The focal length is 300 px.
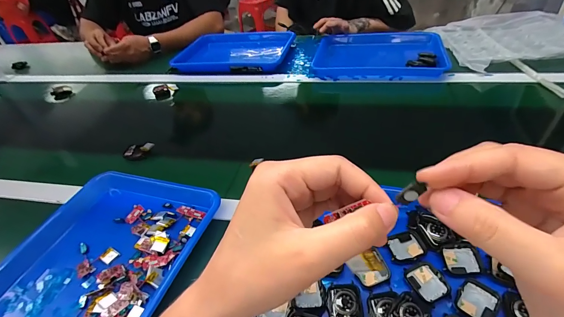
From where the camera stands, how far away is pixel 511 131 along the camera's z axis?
74.12 inches

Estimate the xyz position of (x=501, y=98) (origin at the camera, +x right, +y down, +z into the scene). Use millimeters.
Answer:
(1394, -378, 1836)

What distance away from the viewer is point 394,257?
1.129 ft

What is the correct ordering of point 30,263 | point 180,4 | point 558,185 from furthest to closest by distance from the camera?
point 180,4 > point 30,263 > point 558,185

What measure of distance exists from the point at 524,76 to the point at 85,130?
1.234 metres

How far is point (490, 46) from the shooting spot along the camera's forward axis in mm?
740

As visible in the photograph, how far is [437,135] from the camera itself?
213.6 cm

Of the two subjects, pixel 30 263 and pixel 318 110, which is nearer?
pixel 30 263

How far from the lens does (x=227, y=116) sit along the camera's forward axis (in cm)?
166.7

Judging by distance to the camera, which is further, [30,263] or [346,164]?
[30,263]

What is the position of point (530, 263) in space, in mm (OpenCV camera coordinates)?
(99, 42, 113)

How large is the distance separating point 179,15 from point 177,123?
0.500 metres

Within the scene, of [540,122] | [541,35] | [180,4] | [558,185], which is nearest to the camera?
[558,185]

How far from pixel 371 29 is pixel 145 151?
776 millimetres

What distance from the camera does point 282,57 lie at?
83.1 cm

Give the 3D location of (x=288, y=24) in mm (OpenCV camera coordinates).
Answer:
(29, -533, 1209)

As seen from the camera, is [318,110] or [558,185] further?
[318,110]

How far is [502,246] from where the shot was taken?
118 millimetres

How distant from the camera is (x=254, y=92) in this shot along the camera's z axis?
5.475ft

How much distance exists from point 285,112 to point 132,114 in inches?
33.60

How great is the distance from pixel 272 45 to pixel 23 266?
0.794 metres

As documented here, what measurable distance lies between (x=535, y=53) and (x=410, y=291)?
0.653 m

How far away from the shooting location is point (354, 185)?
0.159m
